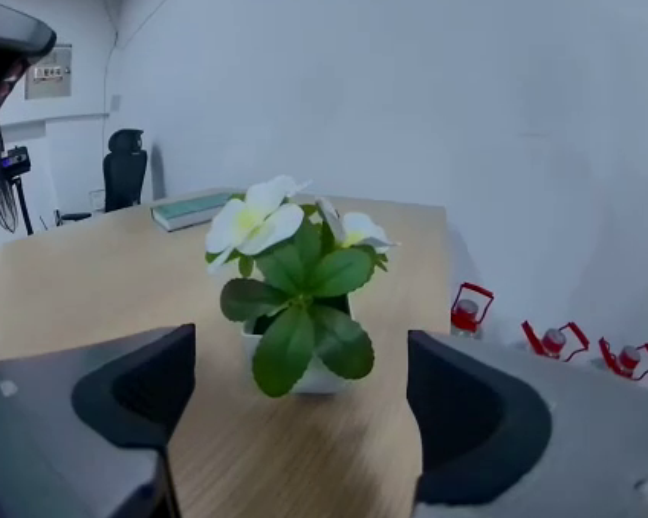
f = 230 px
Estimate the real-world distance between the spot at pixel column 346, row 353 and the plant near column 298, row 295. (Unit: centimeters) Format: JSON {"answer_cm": 3.0}
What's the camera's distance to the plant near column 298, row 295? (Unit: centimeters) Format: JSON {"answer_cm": 9.6}
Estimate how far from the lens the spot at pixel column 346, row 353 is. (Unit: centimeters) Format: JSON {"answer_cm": 9.2}
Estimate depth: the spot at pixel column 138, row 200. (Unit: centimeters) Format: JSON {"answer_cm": 133.4}
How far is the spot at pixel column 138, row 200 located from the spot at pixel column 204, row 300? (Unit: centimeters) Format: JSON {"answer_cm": 168.7}
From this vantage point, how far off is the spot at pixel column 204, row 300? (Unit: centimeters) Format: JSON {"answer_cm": 24.6}
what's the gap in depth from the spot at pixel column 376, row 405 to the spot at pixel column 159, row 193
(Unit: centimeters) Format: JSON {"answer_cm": 126.5}
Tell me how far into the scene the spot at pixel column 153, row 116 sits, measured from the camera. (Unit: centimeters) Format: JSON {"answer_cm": 115.5}
